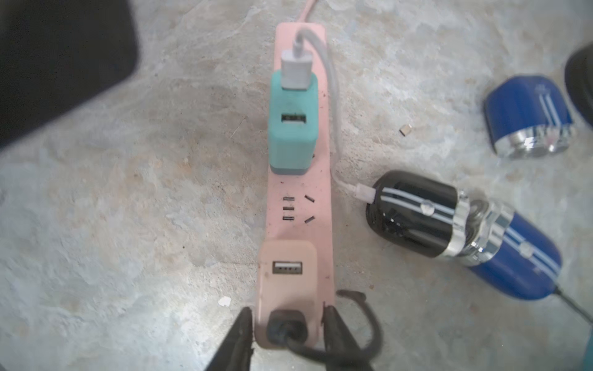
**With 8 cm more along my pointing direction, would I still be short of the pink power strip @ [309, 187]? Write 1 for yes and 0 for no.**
0

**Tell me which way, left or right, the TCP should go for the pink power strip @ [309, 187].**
right

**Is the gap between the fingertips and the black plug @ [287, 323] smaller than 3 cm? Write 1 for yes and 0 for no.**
1

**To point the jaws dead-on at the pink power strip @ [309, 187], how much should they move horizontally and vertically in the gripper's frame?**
1.4 cm right, then 3.2 cm up

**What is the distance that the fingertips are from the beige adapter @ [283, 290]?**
1.7 cm

